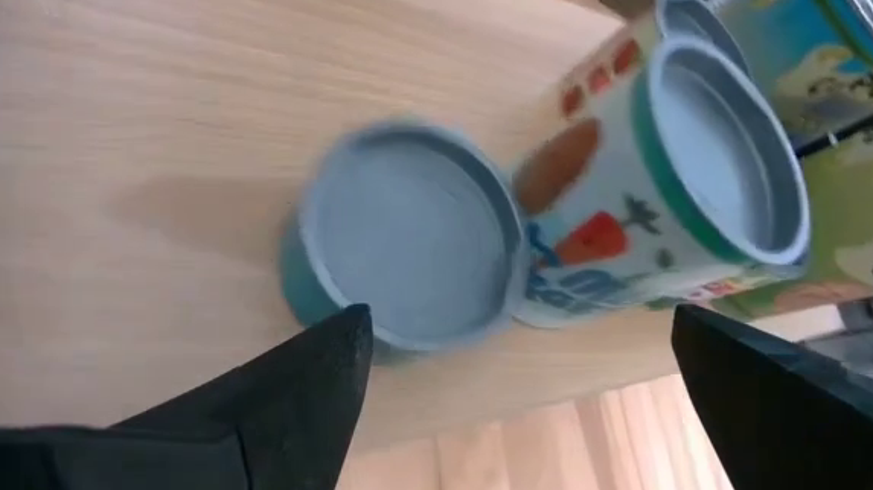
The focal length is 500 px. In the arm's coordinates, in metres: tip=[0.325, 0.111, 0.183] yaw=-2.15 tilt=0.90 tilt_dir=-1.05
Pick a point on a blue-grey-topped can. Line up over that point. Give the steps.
Blue-grey-topped can: at (401, 242)
Spot straight below the gripper: (474, 343)
Offset right in the image: about -0.020 m
Offset up in the image: about 0.027 m
Image right, in the arm's axes = (cos(yaw), sin(yaw)) = (cos(-2.15), sin(-2.15)) = (-0.547, -0.837)
Image up, in the arm's axes = (-sin(yaw), cos(yaw)) = (0.837, -0.547)
Move = offset right * image right + offset up * image up = -0.020 * (-0.547, -0.837) + 0.027 * (0.837, -0.547) = (0.034, 0.002) m
New position = tip + move = (0.325, 0.111) + (0.034, 0.002) = (0.359, 0.113) m
Distance to move = sqrt(0.034^2 + 0.002^2) = 0.034 m
Already lined up (within 0.02 m)? 0.034 >= 0.02, so no
